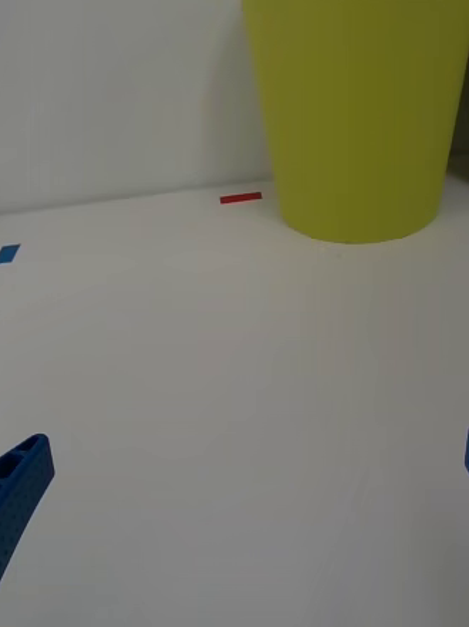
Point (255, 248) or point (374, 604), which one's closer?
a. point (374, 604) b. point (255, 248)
a. point (374, 604)
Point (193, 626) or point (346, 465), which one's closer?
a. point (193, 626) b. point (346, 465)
a. point (193, 626)
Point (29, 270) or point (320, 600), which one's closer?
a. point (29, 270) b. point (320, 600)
b. point (320, 600)
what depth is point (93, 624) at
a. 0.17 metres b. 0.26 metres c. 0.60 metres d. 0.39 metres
b. 0.26 metres
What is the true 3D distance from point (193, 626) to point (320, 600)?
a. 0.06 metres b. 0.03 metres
a. 0.06 metres
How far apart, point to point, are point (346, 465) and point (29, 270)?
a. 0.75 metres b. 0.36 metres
b. 0.36 metres
